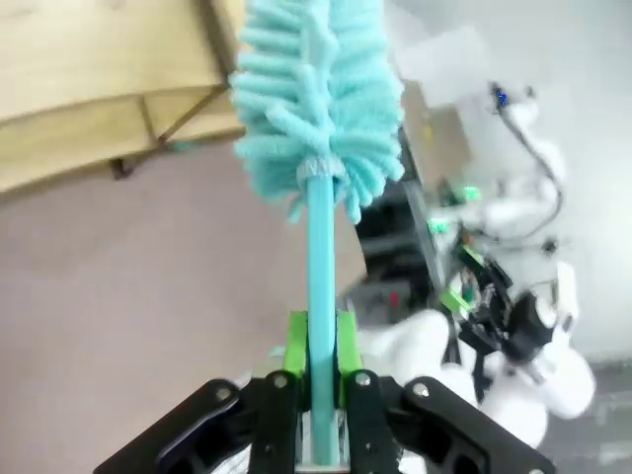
Depth check: is point [166, 139] in front of the fluffy teal duster near [316, 99] from the camera's point of view? Return JSON. -> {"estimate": false}
Of point [261, 408] and point [454, 123], is the latter farther from the camera? Return JSON. -> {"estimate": true}
Range to point [24, 146], in centimeters? Return JSON. -> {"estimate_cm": 31.1}
What distance is point [547, 72] from the camera at, in centimeters? Return JSON. -> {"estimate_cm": 236.1}
